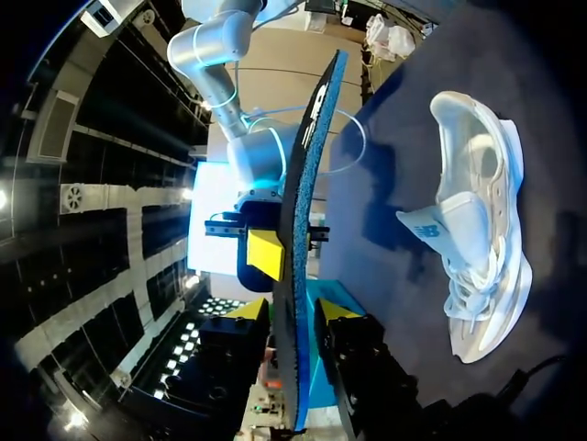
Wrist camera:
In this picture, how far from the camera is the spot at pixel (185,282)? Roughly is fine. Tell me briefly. Depth: 6.1m.
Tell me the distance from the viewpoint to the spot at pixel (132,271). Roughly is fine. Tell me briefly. Somewhere near 3.6m.
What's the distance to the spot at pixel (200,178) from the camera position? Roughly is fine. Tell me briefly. Depth: 1.7m.
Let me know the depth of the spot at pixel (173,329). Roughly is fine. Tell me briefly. Approximately 5.0m.
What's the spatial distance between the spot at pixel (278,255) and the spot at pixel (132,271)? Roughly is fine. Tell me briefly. roughly 5.5m
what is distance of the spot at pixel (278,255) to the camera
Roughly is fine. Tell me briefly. Roughly 0.1m.
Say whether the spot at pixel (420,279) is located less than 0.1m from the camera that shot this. No
